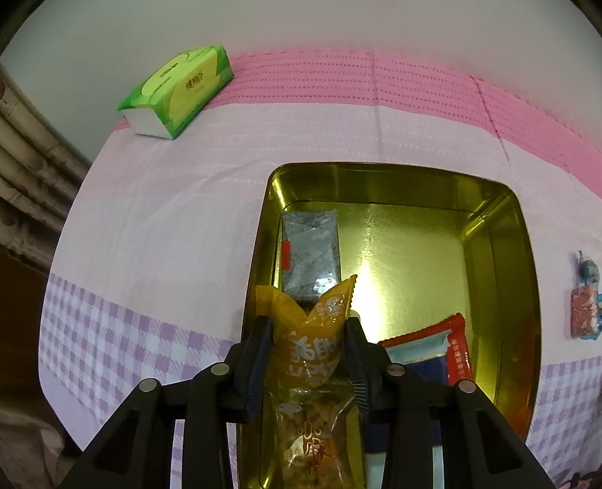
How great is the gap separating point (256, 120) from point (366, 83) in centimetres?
13.8

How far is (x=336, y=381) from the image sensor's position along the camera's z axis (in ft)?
0.438

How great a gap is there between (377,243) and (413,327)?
2.56 inches

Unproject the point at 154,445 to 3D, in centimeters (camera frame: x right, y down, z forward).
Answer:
(-4.1, 5.5, 4.2)

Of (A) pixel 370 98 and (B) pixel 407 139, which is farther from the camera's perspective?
(A) pixel 370 98

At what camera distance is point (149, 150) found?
0.832 ft

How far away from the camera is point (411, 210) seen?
17.8 cm

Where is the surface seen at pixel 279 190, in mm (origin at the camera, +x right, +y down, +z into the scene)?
(-14, -35, 158)

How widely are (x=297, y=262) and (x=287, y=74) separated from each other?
0.877 ft

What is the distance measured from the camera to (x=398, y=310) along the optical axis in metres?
0.154

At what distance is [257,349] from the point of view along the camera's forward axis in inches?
3.48

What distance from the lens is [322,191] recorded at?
17.1cm

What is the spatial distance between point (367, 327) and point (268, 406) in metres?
0.083

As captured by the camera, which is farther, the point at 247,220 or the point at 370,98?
the point at 370,98

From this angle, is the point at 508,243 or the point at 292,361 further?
the point at 508,243

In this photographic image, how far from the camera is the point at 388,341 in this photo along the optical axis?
0.470 ft

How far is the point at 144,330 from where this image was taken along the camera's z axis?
0.167 m

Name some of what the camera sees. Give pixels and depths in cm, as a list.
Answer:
- gold tin box (501, 244): 14.3 cm
- orange snack packet (311, 348): 10.8 cm
- green tissue pack (182, 89): 22.0 cm
- red-edged packet (437, 348): 11.3 cm
- grey packet (311, 248): 14.8 cm
